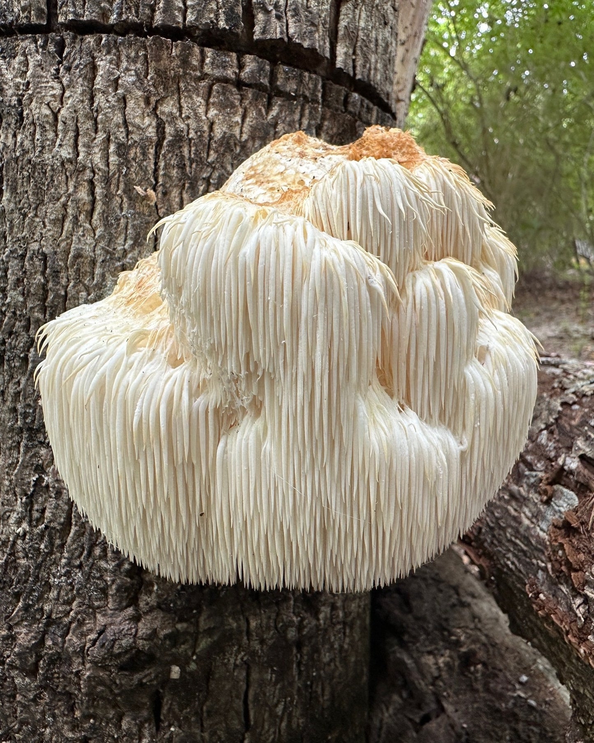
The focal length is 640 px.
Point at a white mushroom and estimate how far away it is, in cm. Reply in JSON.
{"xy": [298, 372], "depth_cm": 28.9}
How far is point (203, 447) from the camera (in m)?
0.311
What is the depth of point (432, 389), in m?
0.311
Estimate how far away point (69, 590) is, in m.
0.410
